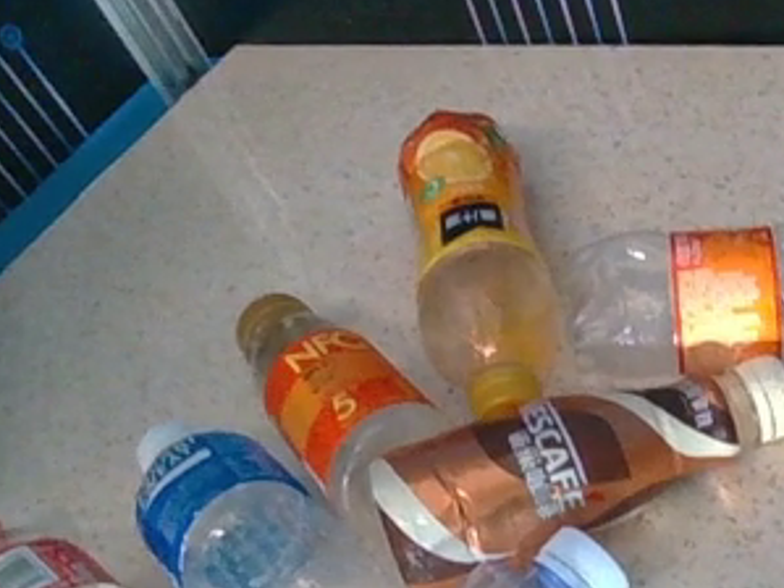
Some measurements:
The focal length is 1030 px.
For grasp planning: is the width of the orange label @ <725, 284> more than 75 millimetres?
no
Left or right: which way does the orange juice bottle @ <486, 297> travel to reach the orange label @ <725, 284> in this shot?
right
